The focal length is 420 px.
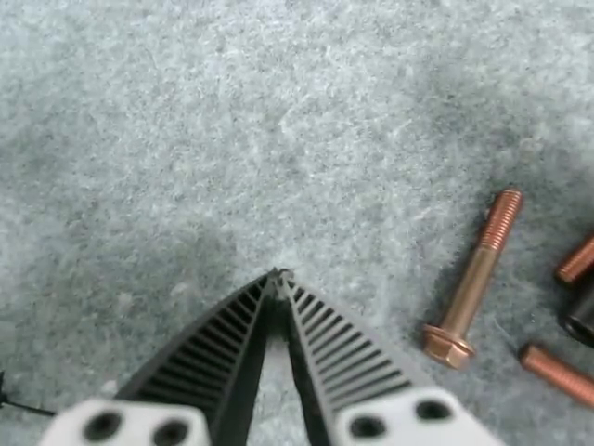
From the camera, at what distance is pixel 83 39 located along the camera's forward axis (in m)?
0.203

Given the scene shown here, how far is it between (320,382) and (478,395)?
0.096 metres

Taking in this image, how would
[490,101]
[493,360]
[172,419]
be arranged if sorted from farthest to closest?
[490,101]
[493,360]
[172,419]

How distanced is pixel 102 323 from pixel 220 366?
0.324 ft

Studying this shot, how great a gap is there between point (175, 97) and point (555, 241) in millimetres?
171

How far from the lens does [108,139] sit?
18.9 centimetres

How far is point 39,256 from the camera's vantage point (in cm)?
17.8

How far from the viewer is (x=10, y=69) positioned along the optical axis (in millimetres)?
203

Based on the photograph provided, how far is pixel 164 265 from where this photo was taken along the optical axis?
0.568 feet

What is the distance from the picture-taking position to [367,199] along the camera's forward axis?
0.173 metres

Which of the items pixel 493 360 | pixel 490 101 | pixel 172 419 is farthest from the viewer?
pixel 490 101

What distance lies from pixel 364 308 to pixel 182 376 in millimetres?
91

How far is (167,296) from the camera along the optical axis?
0.557ft

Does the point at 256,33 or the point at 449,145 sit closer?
the point at 449,145

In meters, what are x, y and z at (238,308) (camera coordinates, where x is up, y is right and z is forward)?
(-0.023, -0.016, 0.115)

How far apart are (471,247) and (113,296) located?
0.146m

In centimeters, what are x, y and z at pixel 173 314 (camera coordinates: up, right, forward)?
(-3.6, -4.9, 16.8)

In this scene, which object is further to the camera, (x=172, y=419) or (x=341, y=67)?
(x=341, y=67)

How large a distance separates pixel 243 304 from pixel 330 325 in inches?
1.11

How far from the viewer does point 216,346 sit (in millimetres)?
97

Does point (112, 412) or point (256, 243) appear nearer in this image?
point (112, 412)

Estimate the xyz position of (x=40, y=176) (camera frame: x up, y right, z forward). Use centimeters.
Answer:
(2.2, -11.4, 18.7)

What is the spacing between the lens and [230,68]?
0.193 m
